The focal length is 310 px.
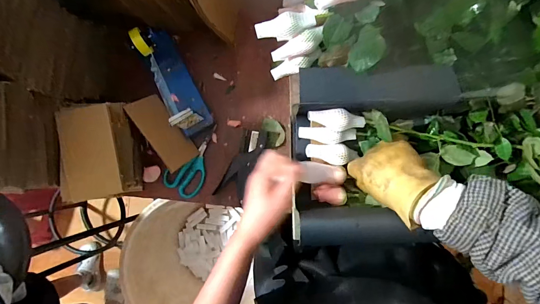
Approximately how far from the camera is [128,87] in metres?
0.683

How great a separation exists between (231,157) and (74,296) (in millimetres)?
1182

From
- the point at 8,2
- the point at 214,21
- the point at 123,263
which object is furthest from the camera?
the point at 123,263

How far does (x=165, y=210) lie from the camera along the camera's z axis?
126.4cm

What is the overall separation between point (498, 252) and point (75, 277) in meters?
1.548

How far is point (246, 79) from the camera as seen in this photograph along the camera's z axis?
0.628m

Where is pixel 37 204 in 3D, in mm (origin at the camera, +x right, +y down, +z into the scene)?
(-1000, 224, 1338)

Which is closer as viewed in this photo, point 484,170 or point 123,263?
point 484,170

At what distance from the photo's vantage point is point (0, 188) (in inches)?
15.55

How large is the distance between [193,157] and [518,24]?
559 mm

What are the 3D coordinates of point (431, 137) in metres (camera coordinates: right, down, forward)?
(0.241, -0.022, 0.463)

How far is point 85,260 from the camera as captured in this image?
136.9 cm

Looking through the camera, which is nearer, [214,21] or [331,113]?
[331,113]

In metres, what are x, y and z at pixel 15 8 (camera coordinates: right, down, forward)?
(-0.322, -0.181, 0.394)

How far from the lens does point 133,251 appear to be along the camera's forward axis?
1.093 m

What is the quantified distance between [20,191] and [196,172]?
267mm

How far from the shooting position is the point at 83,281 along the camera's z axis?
4.460ft

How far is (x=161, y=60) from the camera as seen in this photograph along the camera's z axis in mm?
576

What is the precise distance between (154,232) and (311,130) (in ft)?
3.180

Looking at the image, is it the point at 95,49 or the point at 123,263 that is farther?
the point at 123,263

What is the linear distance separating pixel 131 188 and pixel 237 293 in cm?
30.3

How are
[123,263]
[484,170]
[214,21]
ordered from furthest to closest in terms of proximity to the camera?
1. [123,263]
2. [214,21]
3. [484,170]

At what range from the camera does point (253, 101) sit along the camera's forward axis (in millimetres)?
616
